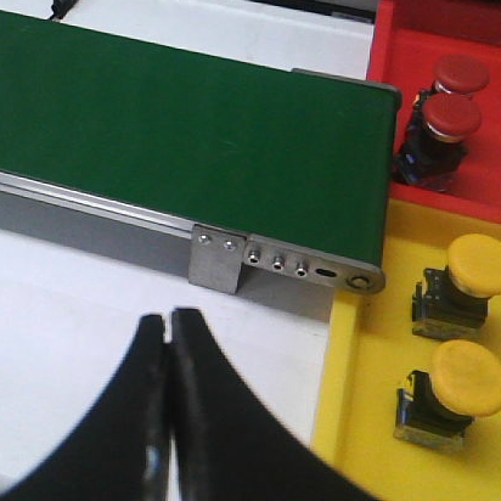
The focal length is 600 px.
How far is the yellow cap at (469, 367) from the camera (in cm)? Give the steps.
Real size ~ 3.6 cm
Opposite edges: (469, 341), (469, 415)
Size in pixels = 415 - 341 = 74 px
Distance from the camera = focal length * real size / size in pixels = 600 * 3.6 / 74 = 29.2 cm
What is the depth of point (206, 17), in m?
0.593
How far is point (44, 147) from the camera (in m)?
0.390
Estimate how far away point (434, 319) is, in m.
0.364
